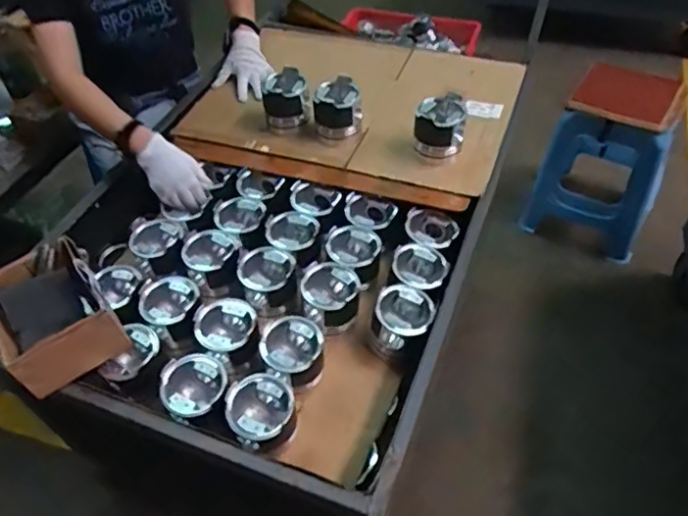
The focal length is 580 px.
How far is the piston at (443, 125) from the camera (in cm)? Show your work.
Edges: (440, 95), (440, 158)
Real size ≈ 12.4 cm
Size in the image = 158 - 95 = 63 px
Distance from the camera = focal length · real size / size in the image = 580 · 12.4 / 63 = 114.2 cm
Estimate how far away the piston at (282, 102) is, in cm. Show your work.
Edges: (285, 66), (285, 130)
Real size ≈ 13.5 cm
Size in the image = 130 - 66 = 64 px
Distance from the camera = focal length · real size / size in the image = 580 · 13.5 / 64 = 122.3 cm
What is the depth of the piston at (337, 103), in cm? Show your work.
Edges: (339, 75), (339, 139)
Real size ≈ 13.4 cm
Size in the image = 139 - 75 = 64 px
Distance from the camera = focal length · real size / size in the image = 580 · 13.4 / 64 = 121.4 cm
